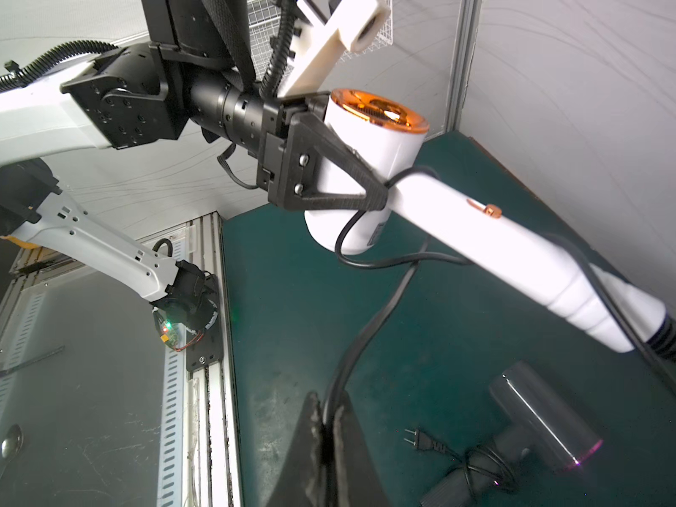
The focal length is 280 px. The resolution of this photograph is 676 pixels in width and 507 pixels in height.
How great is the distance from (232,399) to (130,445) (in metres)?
0.19

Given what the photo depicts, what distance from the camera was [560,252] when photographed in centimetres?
18.4

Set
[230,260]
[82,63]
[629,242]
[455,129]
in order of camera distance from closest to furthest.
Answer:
1. [82,63]
2. [629,242]
3. [230,260]
4. [455,129]

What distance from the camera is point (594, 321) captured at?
7.10 inches

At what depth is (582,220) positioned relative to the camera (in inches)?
24.04

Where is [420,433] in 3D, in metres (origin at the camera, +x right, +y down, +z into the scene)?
(0.123, 0.254, 0.447)

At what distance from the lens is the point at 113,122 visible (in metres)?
0.24

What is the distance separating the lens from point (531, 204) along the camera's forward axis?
2.235 ft

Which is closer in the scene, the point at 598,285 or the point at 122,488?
the point at 598,285

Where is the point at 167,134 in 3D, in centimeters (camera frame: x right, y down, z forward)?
(-15.4, -10.1, 24.6)

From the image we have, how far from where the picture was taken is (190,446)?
1.559 feet

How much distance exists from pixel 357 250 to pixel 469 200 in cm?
9.2

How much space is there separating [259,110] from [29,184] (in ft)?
1.03

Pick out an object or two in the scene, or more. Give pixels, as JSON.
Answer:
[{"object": "cord", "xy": [373, 324]}]

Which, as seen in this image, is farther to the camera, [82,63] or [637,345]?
[82,63]

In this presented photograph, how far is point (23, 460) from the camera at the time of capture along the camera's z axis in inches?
19.42

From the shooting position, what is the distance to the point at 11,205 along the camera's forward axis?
0.996 ft

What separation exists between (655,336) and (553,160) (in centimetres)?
57.5
